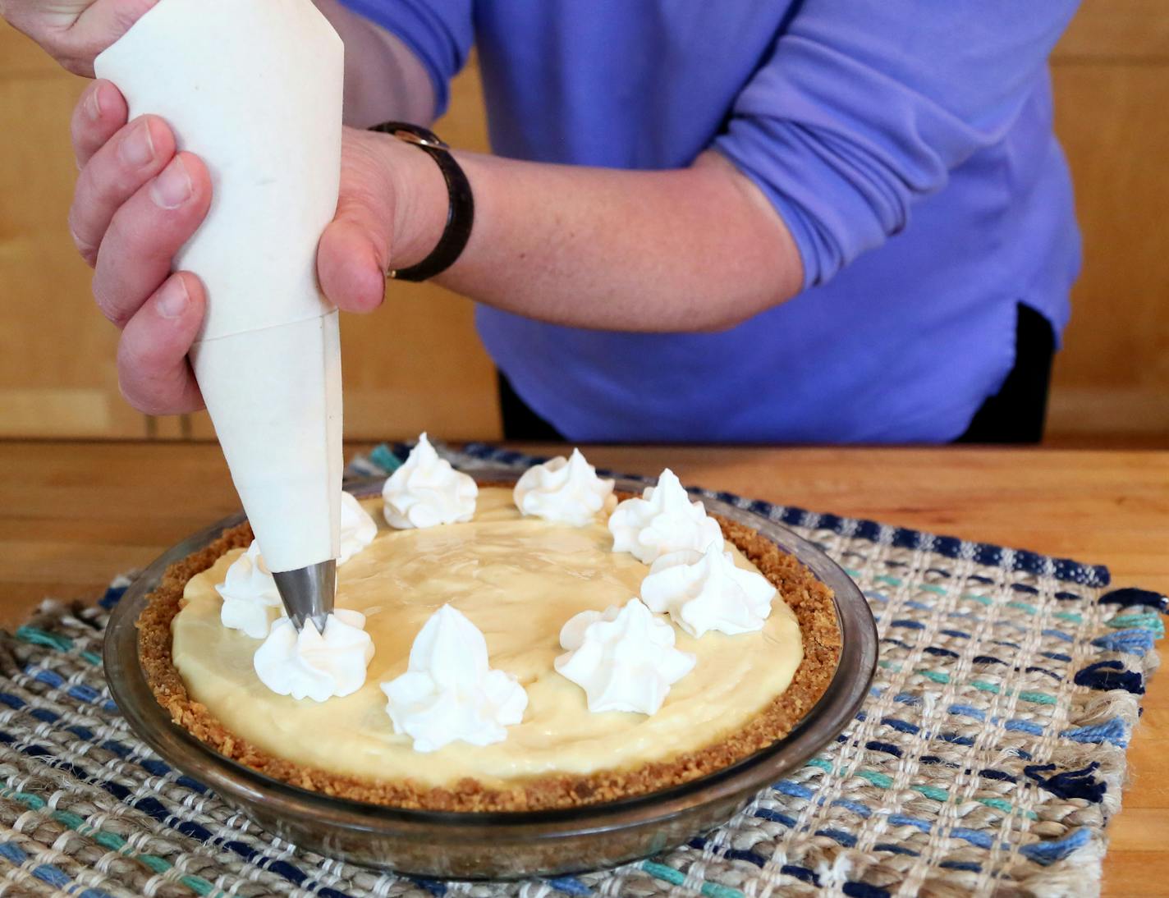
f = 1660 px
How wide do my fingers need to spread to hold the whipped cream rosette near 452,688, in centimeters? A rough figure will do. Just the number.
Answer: 4
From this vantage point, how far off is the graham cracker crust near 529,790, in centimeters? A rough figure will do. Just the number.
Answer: 50
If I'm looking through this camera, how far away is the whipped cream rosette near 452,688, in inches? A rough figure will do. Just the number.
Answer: 20
